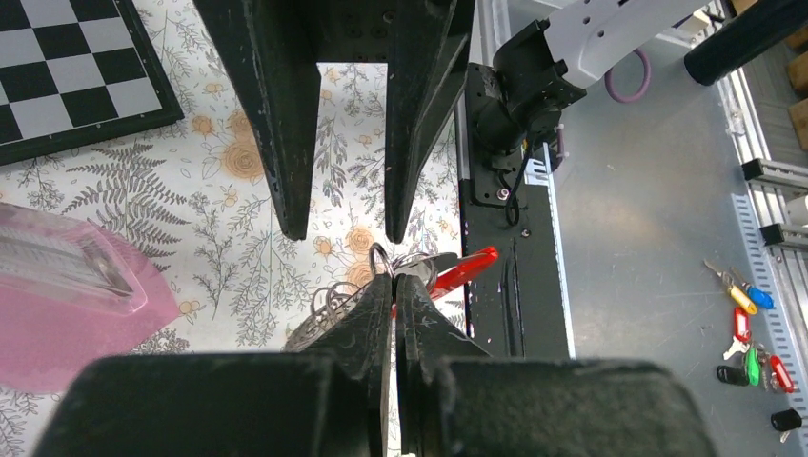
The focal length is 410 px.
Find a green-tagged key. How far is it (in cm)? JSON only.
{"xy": [753, 367], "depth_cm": 53.1}
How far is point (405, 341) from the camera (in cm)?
8.4
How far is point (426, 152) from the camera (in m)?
0.154
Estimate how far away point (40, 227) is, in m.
0.237
